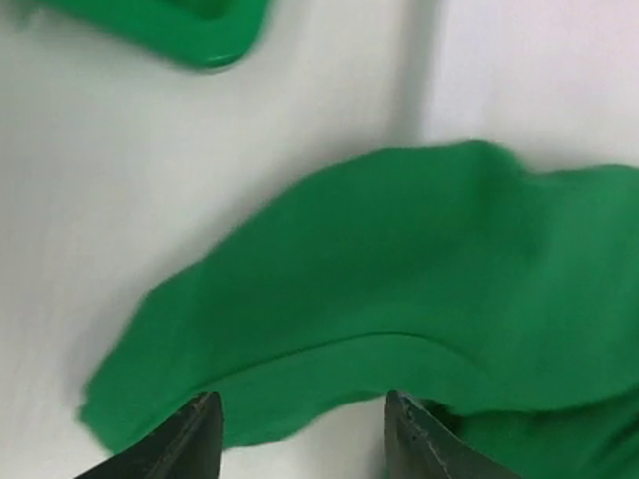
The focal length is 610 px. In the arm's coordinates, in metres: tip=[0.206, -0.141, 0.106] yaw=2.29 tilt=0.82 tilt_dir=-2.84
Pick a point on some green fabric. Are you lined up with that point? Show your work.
Green fabric: pixel (592, 312)
Spot straight below the gripper: (221, 359)
Error right in the picture ≈ 0.160 m
Error up in the picture ≈ 0.010 m
Picture right, in the arm's axes = (cos(yaw), sin(yaw)) = (cos(2.29), sin(2.29)) = (-0.659, 0.752)
Picture up, in the arm's axes = (-sin(yaw), cos(yaw)) = (-0.752, -0.659)
Move = error right * picture right + error up * picture up = 0.160 * (-0.659, 0.752) + 0.010 * (-0.752, -0.659) = (-0.113, 0.114) m
New position = tip + move = (0.206, -0.141) + (-0.113, 0.114) = (0.093, -0.027) m
Length of the move = sqrt((-0.113)^2 + 0.114^2) = 0.161 m
Lined up (within 0.02 m)? 0.161 >= 0.02, so no
